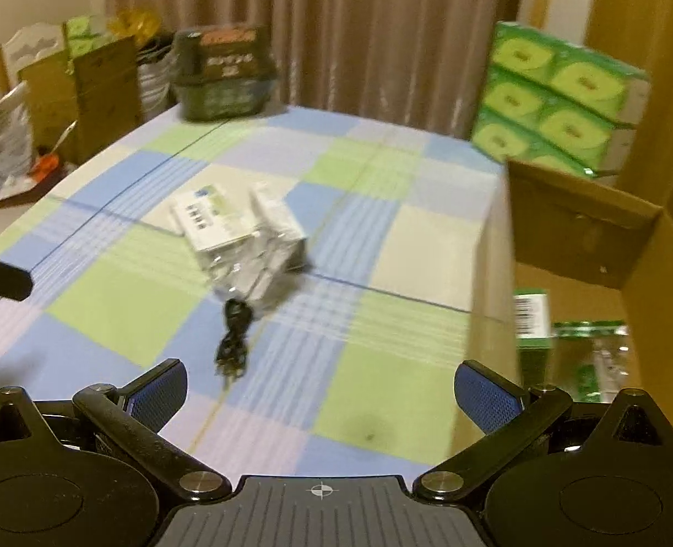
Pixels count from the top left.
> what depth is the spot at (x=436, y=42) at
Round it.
129cm, roughly.
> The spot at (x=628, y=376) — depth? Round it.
Close to 34cm.
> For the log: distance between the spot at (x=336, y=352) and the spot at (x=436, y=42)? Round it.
About 135cm apart.
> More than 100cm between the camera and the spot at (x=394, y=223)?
No.
